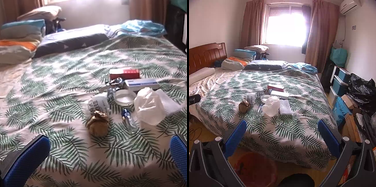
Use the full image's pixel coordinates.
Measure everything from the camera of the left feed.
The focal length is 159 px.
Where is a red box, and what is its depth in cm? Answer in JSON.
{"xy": [124, 74], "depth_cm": 72.6}
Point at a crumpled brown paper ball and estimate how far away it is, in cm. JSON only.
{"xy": [97, 123], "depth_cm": 46.1}
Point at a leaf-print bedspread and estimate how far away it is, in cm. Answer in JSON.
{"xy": [61, 106], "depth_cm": 62.8}
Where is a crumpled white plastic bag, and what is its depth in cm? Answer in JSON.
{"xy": [149, 106], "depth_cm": 47.1}
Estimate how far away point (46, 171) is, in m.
0.400
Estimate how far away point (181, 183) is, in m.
0.418
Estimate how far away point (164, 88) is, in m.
0.642
